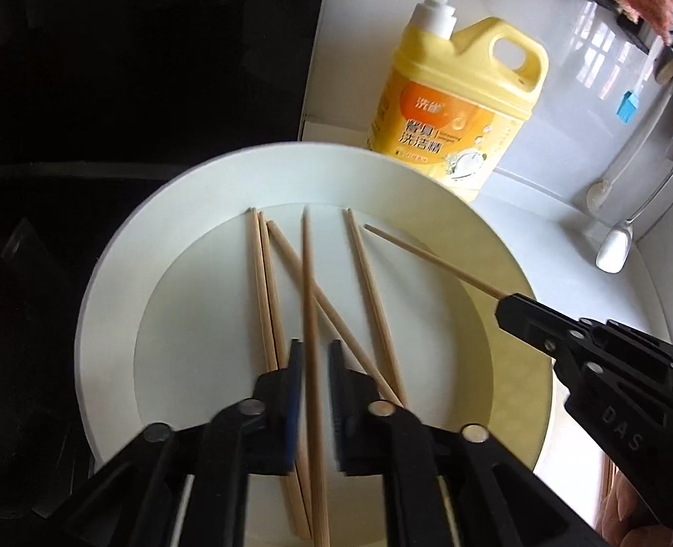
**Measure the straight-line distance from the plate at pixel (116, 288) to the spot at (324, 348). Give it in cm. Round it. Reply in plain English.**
I'd say 13cm.

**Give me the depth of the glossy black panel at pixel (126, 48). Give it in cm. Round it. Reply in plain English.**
It's 16cm away.

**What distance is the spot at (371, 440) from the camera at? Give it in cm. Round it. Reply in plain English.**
It's roughly 7cm from the lens.

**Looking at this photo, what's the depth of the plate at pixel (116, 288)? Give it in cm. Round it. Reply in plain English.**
About 14cm.

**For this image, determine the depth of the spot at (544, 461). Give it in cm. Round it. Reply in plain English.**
Looks like 19cm.

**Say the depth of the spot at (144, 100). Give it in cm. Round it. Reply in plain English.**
Close to 20cm.

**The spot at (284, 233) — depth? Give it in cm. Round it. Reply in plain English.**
That's 23cm.

